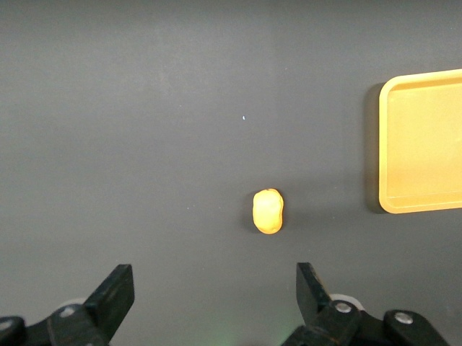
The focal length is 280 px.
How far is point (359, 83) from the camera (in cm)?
53.2
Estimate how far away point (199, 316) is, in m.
0.656
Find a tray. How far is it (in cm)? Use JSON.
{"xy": [421, 104], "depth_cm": 53.5}
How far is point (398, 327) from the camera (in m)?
0.092
